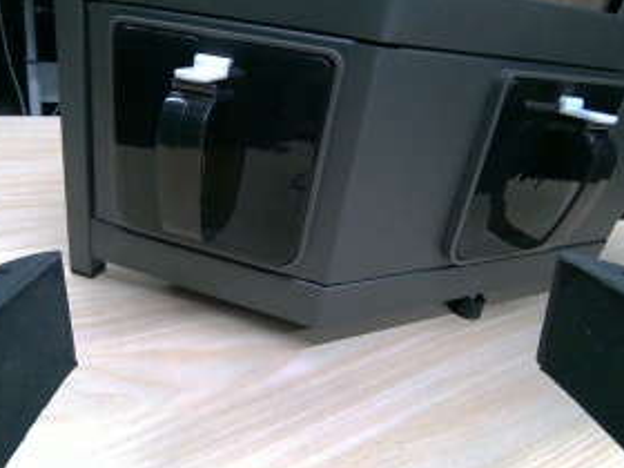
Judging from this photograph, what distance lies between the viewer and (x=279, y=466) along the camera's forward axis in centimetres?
16.4

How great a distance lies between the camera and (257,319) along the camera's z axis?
23.7 centimetres

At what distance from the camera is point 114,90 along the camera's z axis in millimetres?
192

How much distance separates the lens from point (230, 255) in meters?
0.212

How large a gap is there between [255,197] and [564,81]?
14.1cm

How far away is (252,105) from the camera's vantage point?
18.4 centimetres

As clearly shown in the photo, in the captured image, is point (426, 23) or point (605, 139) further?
point (605, 139)

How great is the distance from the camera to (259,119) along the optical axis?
185mm

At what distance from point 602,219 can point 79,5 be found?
0.295m

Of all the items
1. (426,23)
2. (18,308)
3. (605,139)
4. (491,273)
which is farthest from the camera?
(491,273)

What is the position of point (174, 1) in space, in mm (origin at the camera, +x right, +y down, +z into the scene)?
(-52, -87, 178)

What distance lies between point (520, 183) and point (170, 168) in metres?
0.155

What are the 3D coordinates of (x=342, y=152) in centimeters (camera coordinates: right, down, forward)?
(1.1, -3.0, 18.4)

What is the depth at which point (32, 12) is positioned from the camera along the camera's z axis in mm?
1646

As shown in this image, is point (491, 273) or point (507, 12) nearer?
point (507, 12)

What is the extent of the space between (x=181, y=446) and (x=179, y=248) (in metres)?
0.090

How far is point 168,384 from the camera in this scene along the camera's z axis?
18.7 centimetres

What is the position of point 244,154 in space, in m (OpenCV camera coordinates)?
(-0.027, -0.031, 0.192)

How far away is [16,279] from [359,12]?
138 mm

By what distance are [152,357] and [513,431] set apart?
151 mm

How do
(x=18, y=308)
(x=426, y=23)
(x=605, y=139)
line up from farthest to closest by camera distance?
(x=605, y=139), (x=426, y=23), (x=18, y=308)

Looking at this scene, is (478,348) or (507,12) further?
(478,348)

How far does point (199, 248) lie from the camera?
0.218 m
